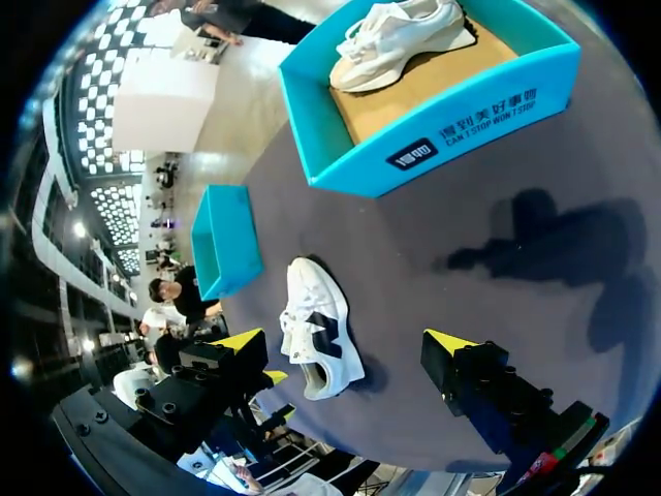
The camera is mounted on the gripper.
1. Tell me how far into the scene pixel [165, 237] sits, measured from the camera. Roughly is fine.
221 in or so.
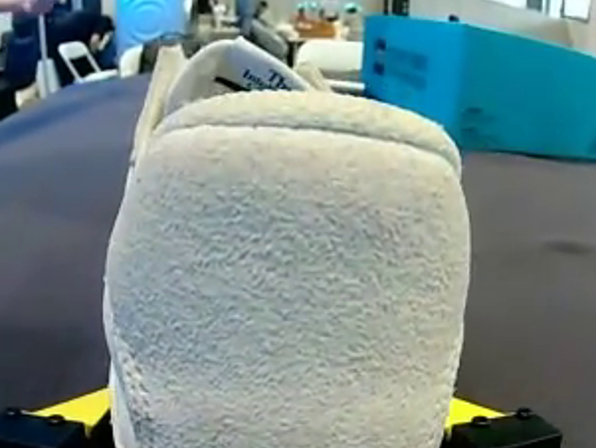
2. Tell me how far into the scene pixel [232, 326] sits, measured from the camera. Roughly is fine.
2 in or so.
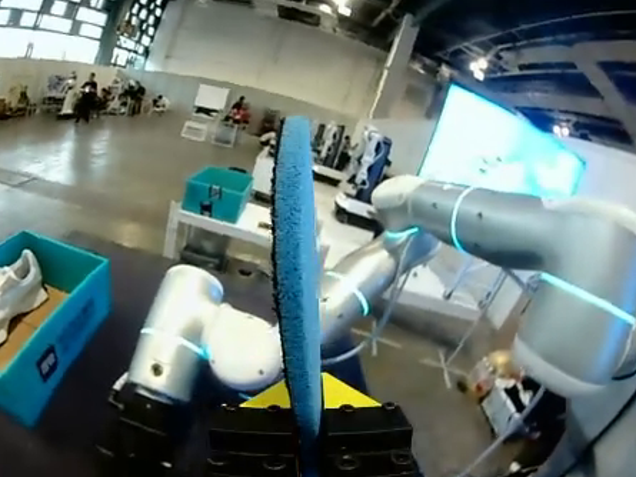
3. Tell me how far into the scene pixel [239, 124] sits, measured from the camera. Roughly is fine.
268 in or so.
